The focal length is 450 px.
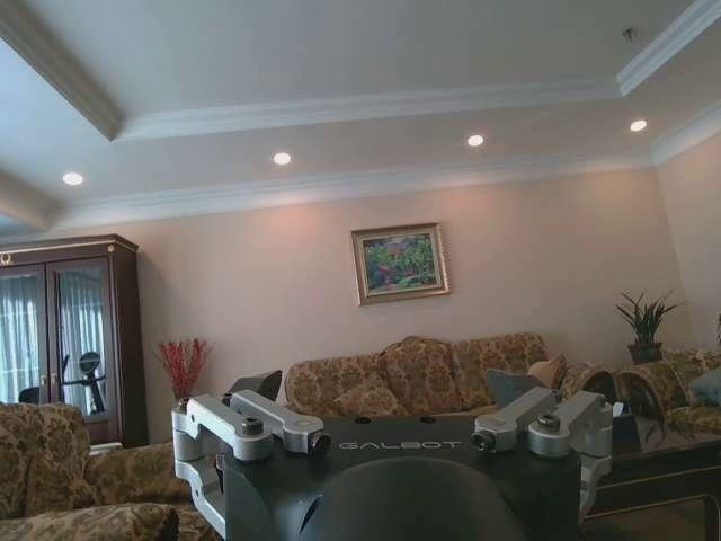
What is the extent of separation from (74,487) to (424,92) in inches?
115.11

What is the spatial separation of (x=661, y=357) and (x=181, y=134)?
4.055m

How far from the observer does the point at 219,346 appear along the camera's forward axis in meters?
3.684

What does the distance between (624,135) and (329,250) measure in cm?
284.5

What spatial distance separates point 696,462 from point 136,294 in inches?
146.94

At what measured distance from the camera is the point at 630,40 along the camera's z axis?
2.723m

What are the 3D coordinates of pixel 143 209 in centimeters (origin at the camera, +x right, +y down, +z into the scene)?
(-189.6, -59.2, 380.7)

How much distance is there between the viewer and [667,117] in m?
3.714

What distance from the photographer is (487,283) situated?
156.32 inches

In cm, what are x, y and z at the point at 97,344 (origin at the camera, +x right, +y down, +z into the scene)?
(-195.9, 49.0, 324.5)

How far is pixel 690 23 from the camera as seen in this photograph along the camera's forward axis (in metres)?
2.557

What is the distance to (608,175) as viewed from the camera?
424.8cm

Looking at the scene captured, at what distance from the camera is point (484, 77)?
294.5 centimetres

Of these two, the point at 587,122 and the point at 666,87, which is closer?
the point at 666,87

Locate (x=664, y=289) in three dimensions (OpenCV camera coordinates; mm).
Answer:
(2793, 105, 4103)

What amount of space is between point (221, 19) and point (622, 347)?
13.137 feet

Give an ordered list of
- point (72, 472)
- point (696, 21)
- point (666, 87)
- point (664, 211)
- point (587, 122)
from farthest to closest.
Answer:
point (664, 211) → point (587, 122) → point (666, 87) → point (696, 21) → point (72, 472)

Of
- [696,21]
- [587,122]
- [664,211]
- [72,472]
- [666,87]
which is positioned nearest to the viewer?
[72,472]

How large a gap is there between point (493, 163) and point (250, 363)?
9.258 ft

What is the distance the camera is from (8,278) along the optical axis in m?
3.238

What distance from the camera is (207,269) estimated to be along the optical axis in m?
3.774

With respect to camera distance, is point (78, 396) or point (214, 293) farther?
point (214, 293)

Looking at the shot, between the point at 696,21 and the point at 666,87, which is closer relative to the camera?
the point at 696,21
